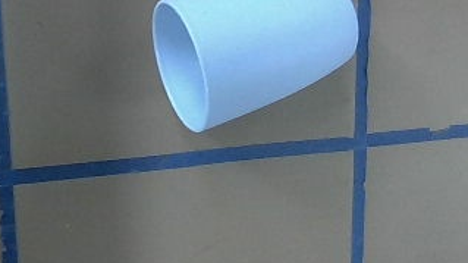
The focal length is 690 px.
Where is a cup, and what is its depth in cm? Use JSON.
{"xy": [242, 44], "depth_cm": 36.6}
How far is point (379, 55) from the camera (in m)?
0.47
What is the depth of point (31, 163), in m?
0.42
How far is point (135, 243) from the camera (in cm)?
44.7
